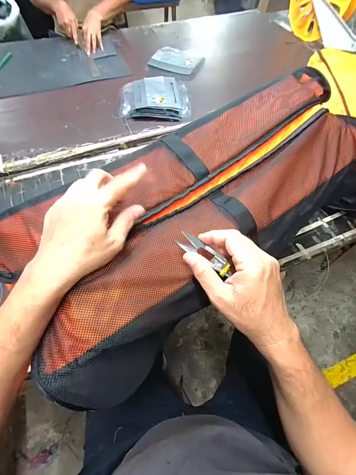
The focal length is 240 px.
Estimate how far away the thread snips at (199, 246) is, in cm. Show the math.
Opposite edges: (181, 232), (231, 269)
Physical size ≈ 8.0 cm
Apparent size = √((231 − 181)² + (269 − 232)²) = 62 px
Depth = focal length × physical size / apparent size = 240 × 8.0 / 62 = 31.0 cm
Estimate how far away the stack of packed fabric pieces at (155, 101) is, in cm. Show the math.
Opposite edges: (120, 101), (190, 106)
Physical size ≈ 28.5 cm
Apparent size = √((190 − 120)² + (106 − 101)²) = 70 px
Depth = focal length × physical size / apparent size = 240 × 28.5 / 70 = 97.7 cm
